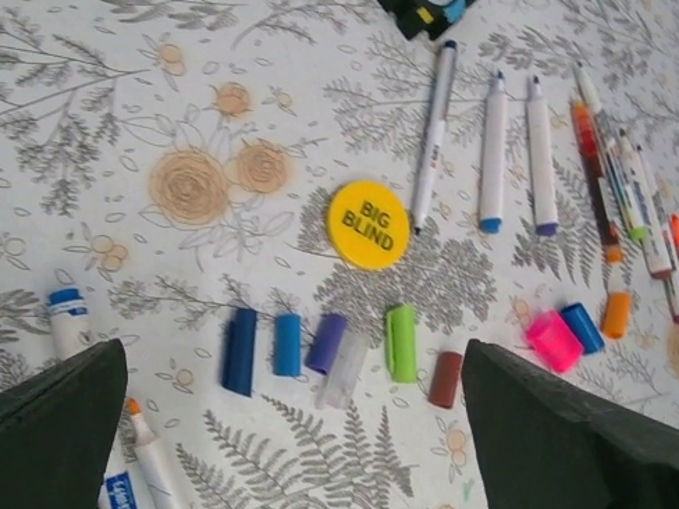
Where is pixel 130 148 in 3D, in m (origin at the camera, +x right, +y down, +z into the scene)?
(-0.101, -0.051, 0.285)

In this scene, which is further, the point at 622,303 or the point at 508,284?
the point at 622,303

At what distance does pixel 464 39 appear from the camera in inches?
15.90

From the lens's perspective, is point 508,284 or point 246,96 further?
point 508,284

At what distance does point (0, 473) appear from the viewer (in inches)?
3.27

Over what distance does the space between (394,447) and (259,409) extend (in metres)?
0.078

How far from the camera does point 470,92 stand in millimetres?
396

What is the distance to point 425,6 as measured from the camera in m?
0.369

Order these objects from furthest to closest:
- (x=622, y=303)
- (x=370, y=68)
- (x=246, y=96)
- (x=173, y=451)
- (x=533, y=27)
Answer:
(x=533, y=27), (x=622, y=303), (x=370, y=68), (x=246, y=96), (x=173, y=451)

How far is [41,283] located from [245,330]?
93 mm

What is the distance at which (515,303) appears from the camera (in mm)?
373

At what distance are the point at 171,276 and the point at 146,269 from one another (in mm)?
12

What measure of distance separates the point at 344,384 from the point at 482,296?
0.361 ft

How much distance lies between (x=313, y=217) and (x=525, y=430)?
0.734ft

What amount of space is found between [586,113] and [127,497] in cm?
38.3

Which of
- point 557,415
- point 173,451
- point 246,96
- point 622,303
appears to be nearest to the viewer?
point 557,415

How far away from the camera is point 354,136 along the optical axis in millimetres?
346

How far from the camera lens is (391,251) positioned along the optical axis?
33.4 cm

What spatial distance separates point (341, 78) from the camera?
0.351 meters

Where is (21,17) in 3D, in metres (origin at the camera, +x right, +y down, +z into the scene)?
(-0.149, -0.111, 0.275)

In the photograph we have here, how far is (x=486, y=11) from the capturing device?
419 mm

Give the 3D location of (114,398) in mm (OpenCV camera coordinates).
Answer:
(-54, 34, 138)

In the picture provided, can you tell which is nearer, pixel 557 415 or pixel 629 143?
pixel 557 415
